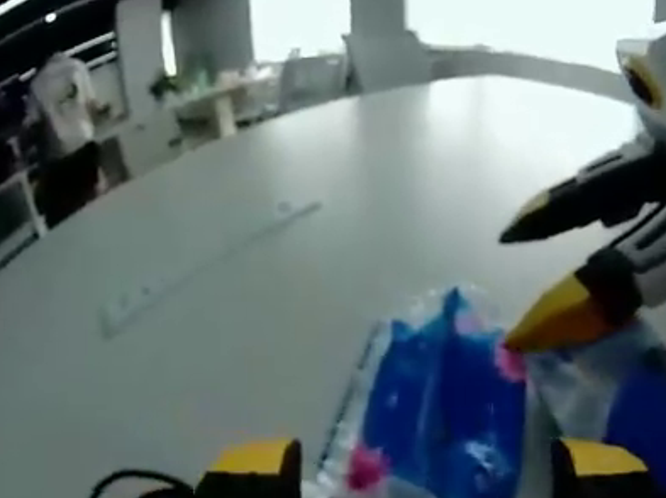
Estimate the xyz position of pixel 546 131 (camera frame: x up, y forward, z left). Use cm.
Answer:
(27.8, 66.5, -45.0)

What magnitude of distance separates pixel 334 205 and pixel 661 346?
0.376m

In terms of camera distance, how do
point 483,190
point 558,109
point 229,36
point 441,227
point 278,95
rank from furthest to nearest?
point 229,36 > point 278,95 > point 558,109 > point 483,190 > point 441,227

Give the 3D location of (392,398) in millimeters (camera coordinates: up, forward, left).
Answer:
(-84, 188, -31)

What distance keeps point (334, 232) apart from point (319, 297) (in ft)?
0.342

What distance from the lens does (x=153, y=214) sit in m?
0.555

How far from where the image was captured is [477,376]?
187 mm

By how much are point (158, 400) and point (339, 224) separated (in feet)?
0.853

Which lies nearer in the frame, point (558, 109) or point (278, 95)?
point (558, 109)

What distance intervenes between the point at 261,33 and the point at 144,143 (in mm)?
2169

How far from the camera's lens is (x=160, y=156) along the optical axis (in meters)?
2.693

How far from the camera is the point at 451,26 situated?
2129mm

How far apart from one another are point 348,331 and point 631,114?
1395 millimetres

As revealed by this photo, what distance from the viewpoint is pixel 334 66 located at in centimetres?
248.4

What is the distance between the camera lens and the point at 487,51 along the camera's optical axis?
196.5 centimetres

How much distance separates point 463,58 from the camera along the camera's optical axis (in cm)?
210.9

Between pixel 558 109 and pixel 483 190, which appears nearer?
pixel 483 190

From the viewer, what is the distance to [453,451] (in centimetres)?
15.2

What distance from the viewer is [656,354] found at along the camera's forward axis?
0.158 metres

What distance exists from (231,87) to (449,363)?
11.002 feet

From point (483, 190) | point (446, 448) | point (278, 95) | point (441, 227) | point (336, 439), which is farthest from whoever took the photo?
point (278, 95)

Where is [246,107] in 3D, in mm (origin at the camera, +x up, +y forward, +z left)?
(1234, 2950, 811)

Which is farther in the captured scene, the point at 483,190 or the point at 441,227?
the point at 483,190
